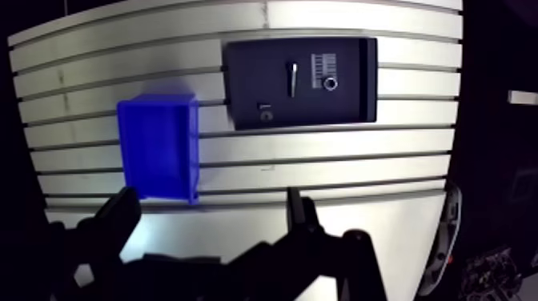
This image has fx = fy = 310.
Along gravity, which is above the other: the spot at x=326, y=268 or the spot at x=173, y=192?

the spot at x=326, y=268

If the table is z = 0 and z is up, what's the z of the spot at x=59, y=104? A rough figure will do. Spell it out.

zero inches

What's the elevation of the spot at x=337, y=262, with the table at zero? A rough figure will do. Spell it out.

fourteen inches

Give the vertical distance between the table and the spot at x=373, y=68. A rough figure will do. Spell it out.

one inch

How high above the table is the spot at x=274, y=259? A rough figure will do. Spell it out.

fourteen inches

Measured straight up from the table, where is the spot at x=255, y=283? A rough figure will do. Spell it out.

fifteen inches

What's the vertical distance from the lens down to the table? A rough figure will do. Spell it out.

eighteen inches

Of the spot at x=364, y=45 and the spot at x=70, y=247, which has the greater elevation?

the spot at x=70, y=247

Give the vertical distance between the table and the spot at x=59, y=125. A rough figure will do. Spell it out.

zero inches

